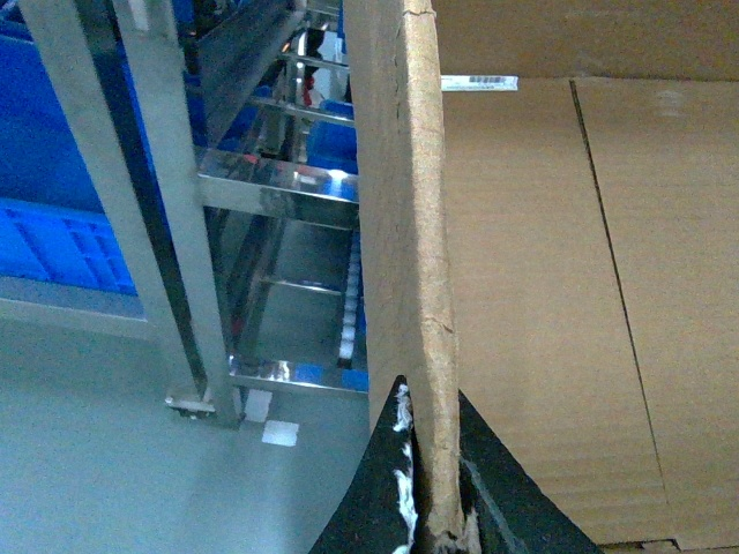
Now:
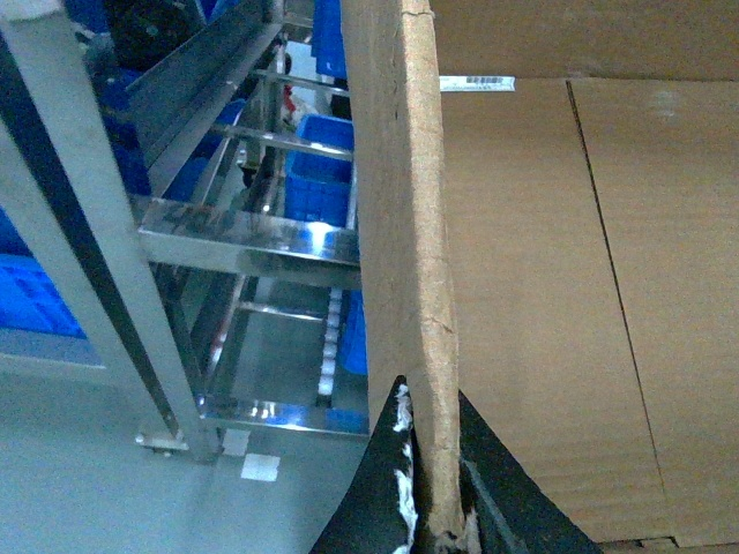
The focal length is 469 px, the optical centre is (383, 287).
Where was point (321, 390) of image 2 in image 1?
[342, 354]
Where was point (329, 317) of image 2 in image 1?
[348, 289]
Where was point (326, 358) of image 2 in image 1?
[345, 325]
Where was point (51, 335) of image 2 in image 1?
[97, 291]
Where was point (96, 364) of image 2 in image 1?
[138, 316]
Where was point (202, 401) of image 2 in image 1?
[232, 357]
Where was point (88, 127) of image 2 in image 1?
[167, 74]
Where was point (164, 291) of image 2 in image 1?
[212, 238]
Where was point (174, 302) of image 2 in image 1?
[217, 253]
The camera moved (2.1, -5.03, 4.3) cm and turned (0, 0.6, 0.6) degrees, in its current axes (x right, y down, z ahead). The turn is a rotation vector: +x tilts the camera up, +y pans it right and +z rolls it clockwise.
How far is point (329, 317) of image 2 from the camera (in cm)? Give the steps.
Match in image 1: (348, 289)
Lens distortion: small
With the camera's turn undone = (348, 289) rotated by (0, -0.6, -0.6) degrees = (343, 289)
Parallax in y = 289 − 317 = -28 px
Pixels from centre = 289 − 287 = 2 px
Depth = (focal length × move down − pixels from centre × move ahead) / parallax = (469 × (-5.03) − 2 × 4.3) / (-28) = (-2359.07 − 8.6) / (-28) = -2367.67 / (-28) = 84.6 cm
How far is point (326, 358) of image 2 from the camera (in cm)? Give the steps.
Match in image 1: (345, 325)
Lens distortion: small
With the camera's turn undone = (345, 325) rotated by (0, -0.6, -0.6) degrees = (340, 325)
Parallax in y = 325 − 358 = -33 px
Pixels from centre = 325 − 287 = 38 px
Depth = (focal length × move down − pixels from centre × move ahead) / parallax = (469 × (-5.03) − 38 × 4.3) / (-33) = (-2359.07 − 163.4) / (-33) = -2522.47 / (-33) = 76.4 cm
